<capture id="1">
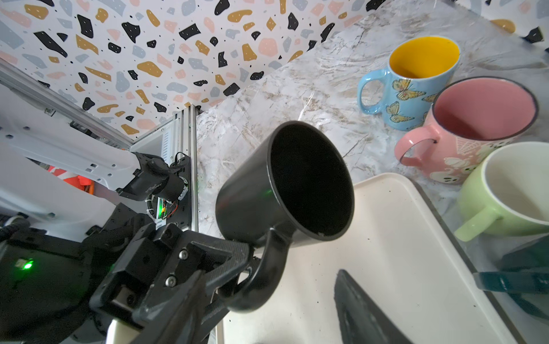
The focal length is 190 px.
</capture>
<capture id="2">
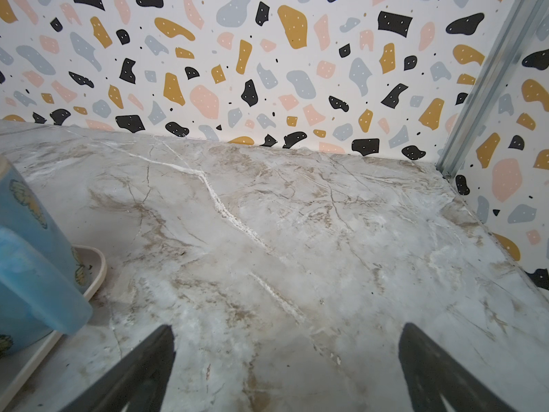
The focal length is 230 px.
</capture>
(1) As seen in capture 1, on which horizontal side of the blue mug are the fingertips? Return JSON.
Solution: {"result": "left"}
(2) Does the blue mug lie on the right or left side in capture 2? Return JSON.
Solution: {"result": "left"}
